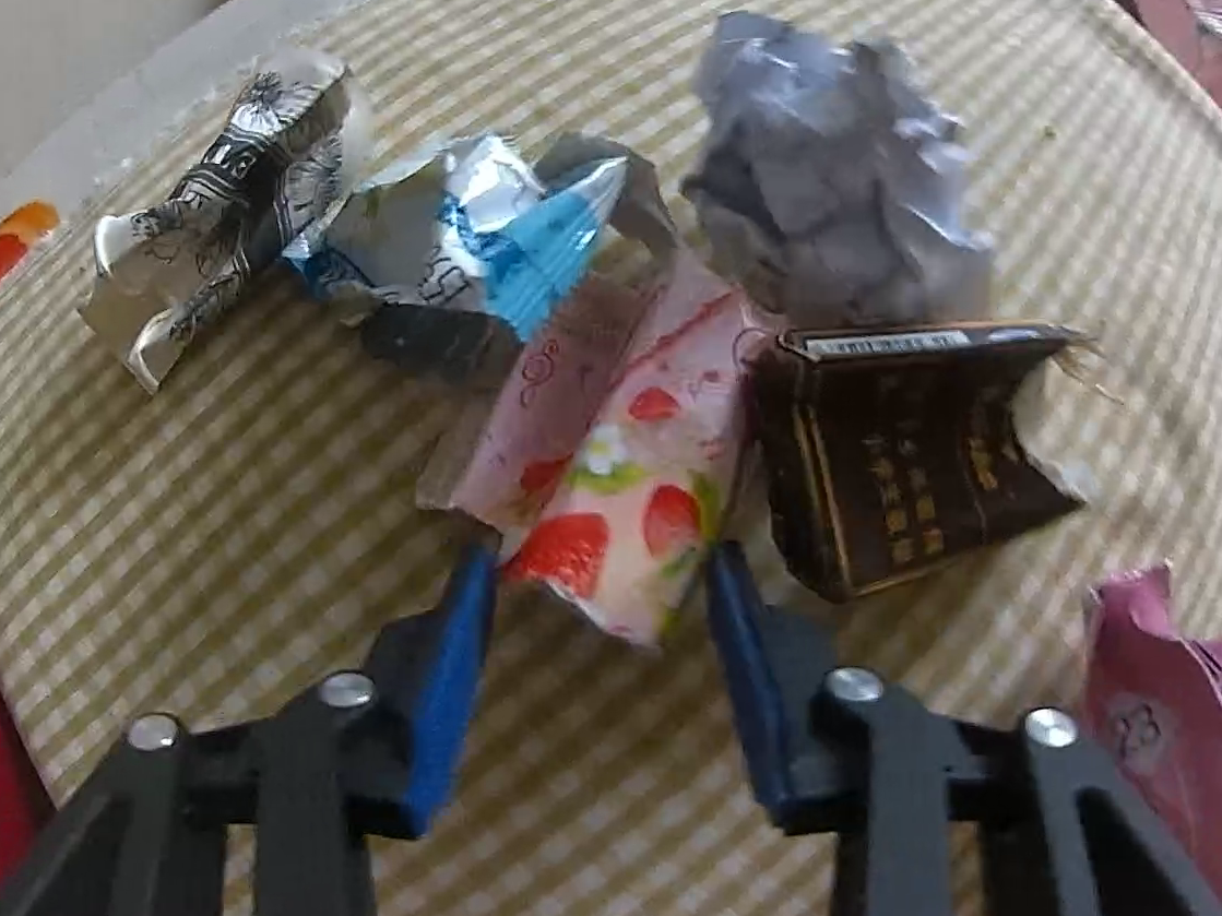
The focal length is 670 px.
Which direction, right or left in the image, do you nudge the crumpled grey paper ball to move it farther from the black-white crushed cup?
right
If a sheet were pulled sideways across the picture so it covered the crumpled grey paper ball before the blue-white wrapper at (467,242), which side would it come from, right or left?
right
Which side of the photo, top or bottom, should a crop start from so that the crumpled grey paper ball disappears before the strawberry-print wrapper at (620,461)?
top
